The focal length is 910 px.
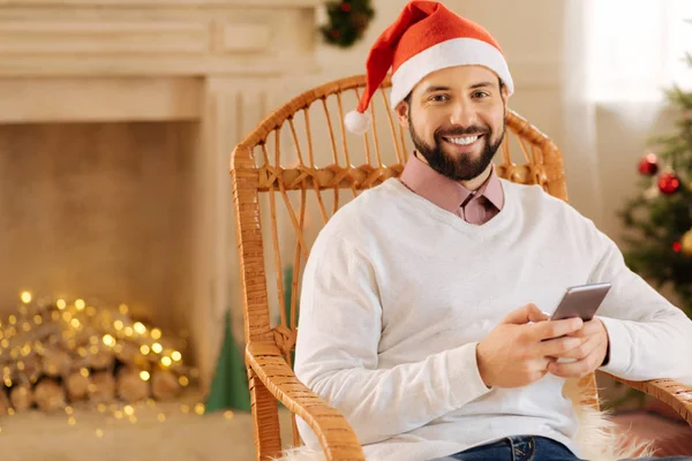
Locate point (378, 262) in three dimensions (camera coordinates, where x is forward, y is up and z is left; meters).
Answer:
(1.28, -0.04, -0.05)

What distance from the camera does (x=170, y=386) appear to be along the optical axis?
2.59 meters

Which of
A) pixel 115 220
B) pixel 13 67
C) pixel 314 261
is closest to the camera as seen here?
pixel 314 261

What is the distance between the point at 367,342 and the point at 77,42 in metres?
1.53

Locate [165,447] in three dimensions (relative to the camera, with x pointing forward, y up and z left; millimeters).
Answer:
(2414, -574, 477)

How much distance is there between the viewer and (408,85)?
4.50 feet

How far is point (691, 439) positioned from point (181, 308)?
1590 millimetres

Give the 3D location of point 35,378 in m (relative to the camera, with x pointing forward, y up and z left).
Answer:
(2.54, -0.41, 0.86)

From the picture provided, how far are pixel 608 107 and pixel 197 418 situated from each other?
1.49 metres

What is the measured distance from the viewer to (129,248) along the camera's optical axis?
117 inches

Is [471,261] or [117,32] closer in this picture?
[471,261]

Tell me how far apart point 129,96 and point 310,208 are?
583mm

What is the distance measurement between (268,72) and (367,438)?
58.6 inches

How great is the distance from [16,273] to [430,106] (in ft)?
6.50

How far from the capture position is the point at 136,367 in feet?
8.62

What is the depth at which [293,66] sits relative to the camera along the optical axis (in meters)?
2.49

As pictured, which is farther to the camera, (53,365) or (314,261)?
(53,365)

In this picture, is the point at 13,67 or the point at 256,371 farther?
the point at 13,67

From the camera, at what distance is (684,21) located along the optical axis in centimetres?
243

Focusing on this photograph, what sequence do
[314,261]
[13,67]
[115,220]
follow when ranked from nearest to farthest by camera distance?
[314,261] < [13,67] < [115,220]

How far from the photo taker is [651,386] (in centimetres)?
130

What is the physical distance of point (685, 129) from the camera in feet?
7.80

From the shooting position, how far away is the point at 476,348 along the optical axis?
44.4 inches
